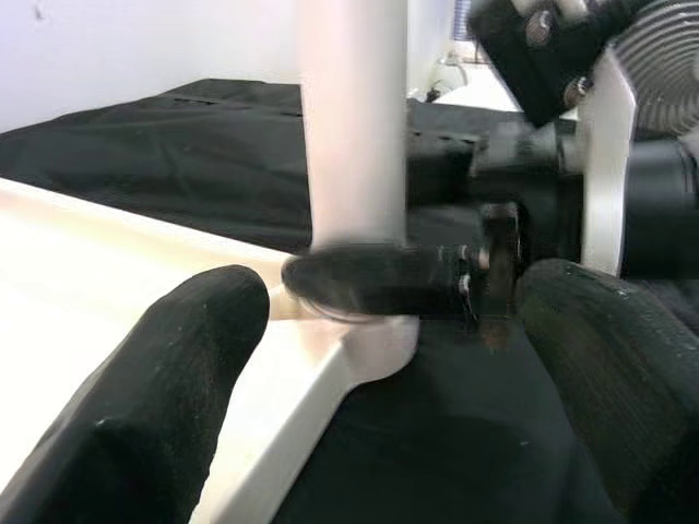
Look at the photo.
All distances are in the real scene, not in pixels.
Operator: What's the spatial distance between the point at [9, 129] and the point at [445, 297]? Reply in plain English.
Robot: The distance is about 52.4cm.
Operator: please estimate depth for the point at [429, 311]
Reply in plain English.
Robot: 13.9cm.
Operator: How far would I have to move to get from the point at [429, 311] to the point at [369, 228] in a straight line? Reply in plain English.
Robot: Straight line: 3.7cm.
